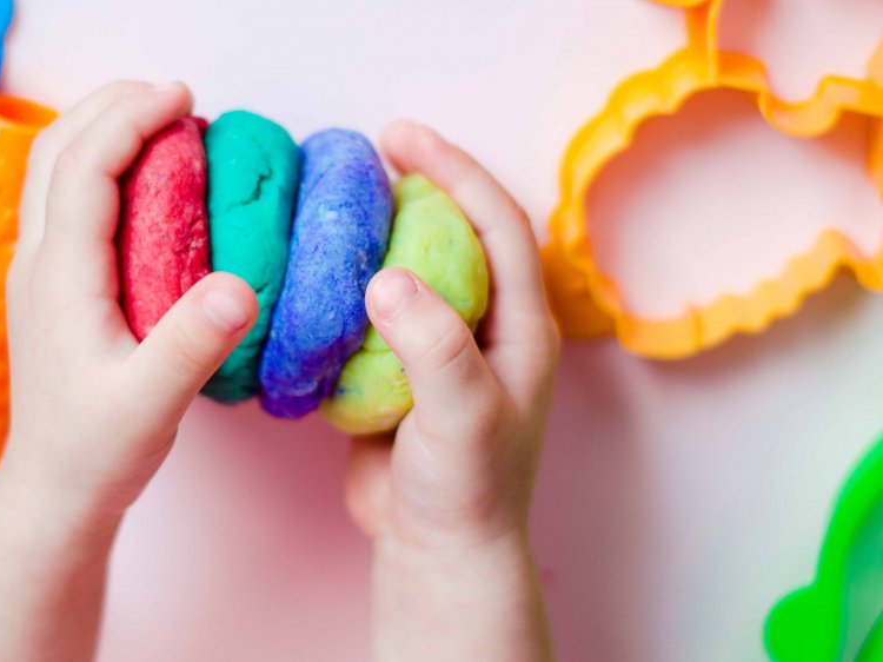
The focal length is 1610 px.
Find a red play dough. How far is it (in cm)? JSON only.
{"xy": [163, 224], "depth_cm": 33.3}
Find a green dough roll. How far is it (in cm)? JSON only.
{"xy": [250, 227], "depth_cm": 33.6}
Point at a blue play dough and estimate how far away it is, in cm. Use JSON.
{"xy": [325, 270], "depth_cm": 33.3}
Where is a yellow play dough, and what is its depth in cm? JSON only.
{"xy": [440, 269], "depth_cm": 33.6}
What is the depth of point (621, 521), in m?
0.418
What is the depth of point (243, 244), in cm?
33.5
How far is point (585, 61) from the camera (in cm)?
38.6
